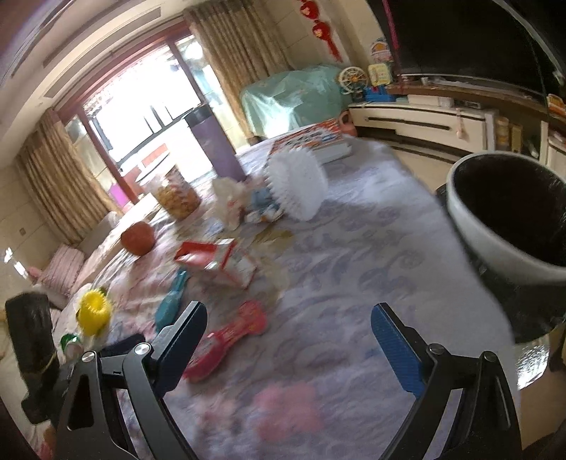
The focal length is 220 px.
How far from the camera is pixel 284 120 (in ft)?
4.96

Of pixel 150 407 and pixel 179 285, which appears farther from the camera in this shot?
pixel 179 285

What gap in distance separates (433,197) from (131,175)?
320.8 cm

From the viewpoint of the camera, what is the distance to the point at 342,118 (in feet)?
4.84

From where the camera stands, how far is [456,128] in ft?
2.59

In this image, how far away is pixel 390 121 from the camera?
3.892ft

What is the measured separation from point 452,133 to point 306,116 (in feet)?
3.31

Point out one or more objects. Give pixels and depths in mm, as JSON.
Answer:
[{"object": "white spiky ball", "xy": [297, 184], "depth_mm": 222}, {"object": "white-rimmed trash bin", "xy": [471, 219], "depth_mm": 123}, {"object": "pink snack pouch", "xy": [230, 336], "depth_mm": 165}]

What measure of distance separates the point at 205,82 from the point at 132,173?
60.57 inches

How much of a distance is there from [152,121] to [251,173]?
3103 millimetres

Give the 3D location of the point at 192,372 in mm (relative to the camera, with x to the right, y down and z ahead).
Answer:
(-79, 106, 146)

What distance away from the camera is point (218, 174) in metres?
0.42

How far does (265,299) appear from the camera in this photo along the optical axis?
0.616 ft

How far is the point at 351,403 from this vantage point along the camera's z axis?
0.10 m

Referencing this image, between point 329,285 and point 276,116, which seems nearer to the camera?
point 329,285

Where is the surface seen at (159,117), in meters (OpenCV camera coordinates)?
(-1.837, -1.816, 2.362)

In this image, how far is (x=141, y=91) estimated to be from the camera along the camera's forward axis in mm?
1934
